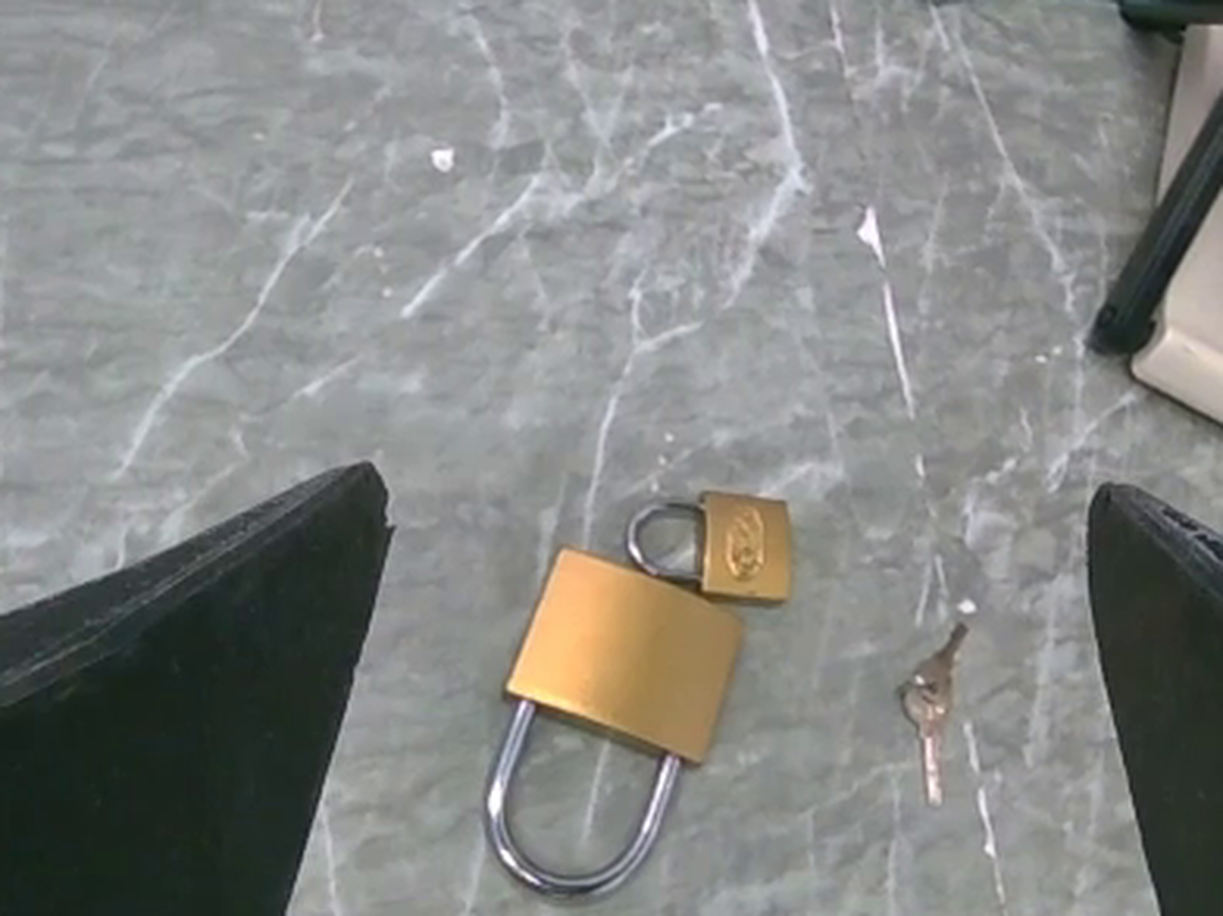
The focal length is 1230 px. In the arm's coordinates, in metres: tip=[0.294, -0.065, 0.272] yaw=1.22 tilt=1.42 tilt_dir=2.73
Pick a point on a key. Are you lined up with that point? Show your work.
Key: pixel (927, 692)
Going straight down, the gripper lands at: (435, 829)
Error right in the picture ≈ 0.164 m
Error up in the picture ≈ 0.058 m
Picture right, in the arm's axes = (cos(yaw), sin(yaw)) = (cos(1.22), sin(1.22)) = (0.344, 0.939)
Picture up, in the arm's axes = (-sin(yaw), cos(yaw)) = (-0.939, 0.344)
Move = error right · picture right + error up · picture up = 0.164 · (0.344, 0.939) + 0.058 · (-0.939, 0.344) = (0.002, 0.174) m
Target = tip + move = (0.294, -0.065) + (0.002, 0.174) = (0.296, 0.109) m
Distance to move = √(0.002² + 0.174²) = 0.174 m
Lined up (within 0.02 m)? 0.174 ≥ 0.02, so no
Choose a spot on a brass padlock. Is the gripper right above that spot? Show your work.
Brass padlock: pixel (739, 529)
Going straight down, the gripper lands at: (435, 829)
Error right in the picture ≈ 0.087 m
Error up in the picture ≈ 0.103 m
Picture right, in the arm's axes = (cos(yaw), sin(yaw)) = (cos(1.22), sin(1.22)) = (0.344, 0.939)
Picture up, in the arm's axes = (-sin(yaw), cos(yaw)) = (-0.939, 0.344)
Move = error right · picture right + error up · picture up = 0.087 · (0.344, 0.939) + 0.103 · (-0.939, 0.344) = (-0.067, 0.117) m
Target = tip + move = (0.294, -0.065) + (-0.067, 0.117) = (0.227, 0.052) m
Distance to move = √((-0.067)² + 0.117²) = 0.135 m
Lined up (within 0.02 m)? 0.135 ≥ 0.02, so no
